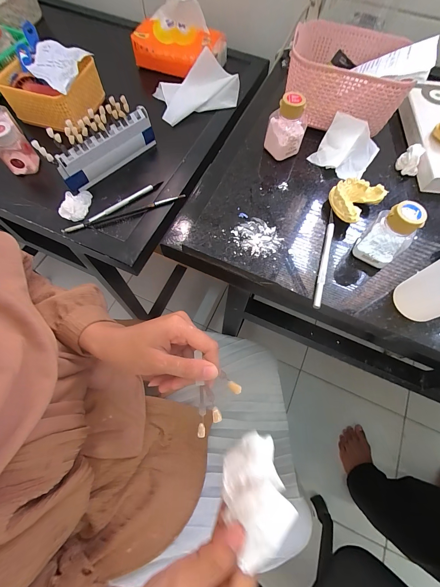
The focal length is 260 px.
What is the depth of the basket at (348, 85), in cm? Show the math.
Opposite edges: (286, 82), (414, 83)
True span ≈ 18.8 cm
Apparent span = √((414 − 286)² + (83 − 82)²) = 128 px
Depth = focal length × true span ÷ apparent span = 260 × 18.8 ÷ 128 = 38.2 cm
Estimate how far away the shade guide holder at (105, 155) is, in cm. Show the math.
Opposite edges: (61, 177), (151, 124)
True span ≈ 17.1 cm
Apparent span = √((151 − 61)² + (177 − 124)²) = 104 px
Depth = focal length × true span ÷ apparent span = 260 × 17.1 ÷ 104 = 42.8 cm
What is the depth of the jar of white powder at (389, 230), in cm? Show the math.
Opposite edges: (416, 202), (366, 263)
True span ≈ 8.8 cm
Apparent span = √((416 − 366)² + (263 − 202)²) = 79 px
Depth = focal length × true span ÷ apparent span = 260 × 8.8 ÷ 79 = 29.0 cm
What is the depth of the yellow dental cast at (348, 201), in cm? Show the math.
Opposite edges: (339, 219), (380, 184)
True span ≈ 7.0 cm
Apparent span = √((380 − 339)² + (219 − 184)²) = 54 px
Depth = focal length × true span ÷ apparent span = 260 × 7.0 ÷ 54 = 33.7 cm
